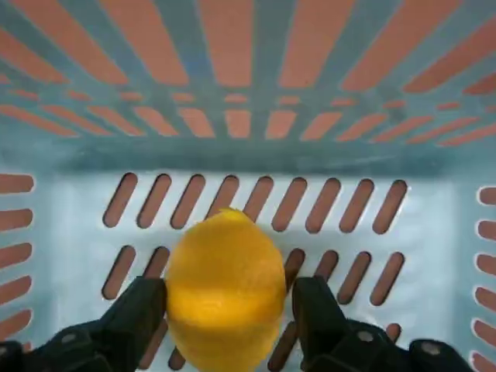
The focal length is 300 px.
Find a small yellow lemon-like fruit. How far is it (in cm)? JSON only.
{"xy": [226, 286], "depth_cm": 13.1}
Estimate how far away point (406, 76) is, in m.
0.087
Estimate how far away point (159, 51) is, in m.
0.077
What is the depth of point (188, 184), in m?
0.194
